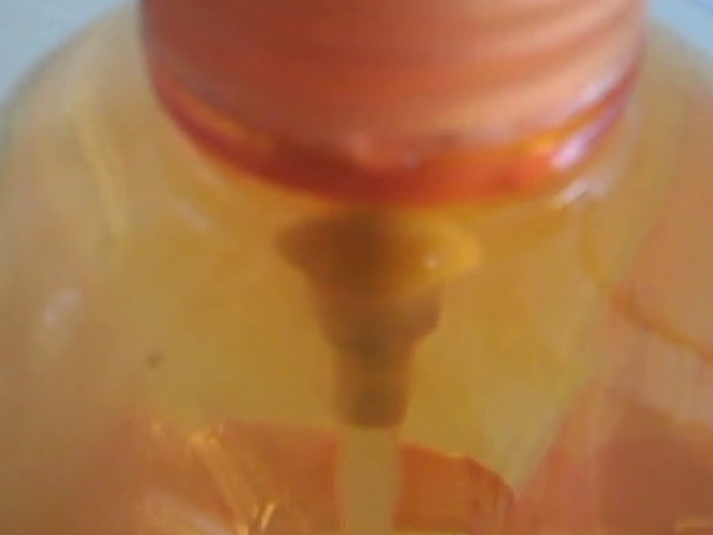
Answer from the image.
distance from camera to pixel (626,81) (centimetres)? 47.7 cm.
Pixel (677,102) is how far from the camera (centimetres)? 47.7 cm.
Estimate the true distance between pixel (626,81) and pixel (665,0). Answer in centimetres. 8.5 cm.
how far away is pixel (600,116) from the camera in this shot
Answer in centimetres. 45.8 cm.
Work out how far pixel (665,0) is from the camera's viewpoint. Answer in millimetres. 521 mm.
